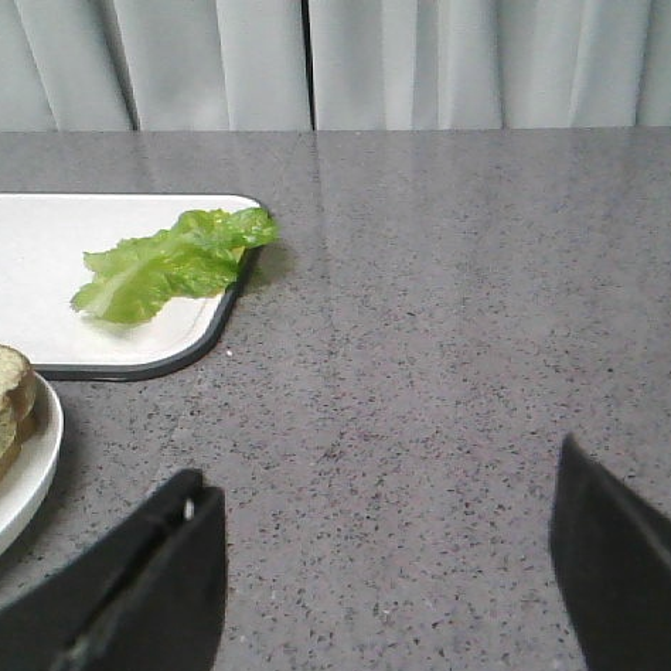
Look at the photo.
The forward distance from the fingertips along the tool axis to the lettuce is 363 millimeters.
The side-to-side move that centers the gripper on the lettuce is 141 millimeters to the left.
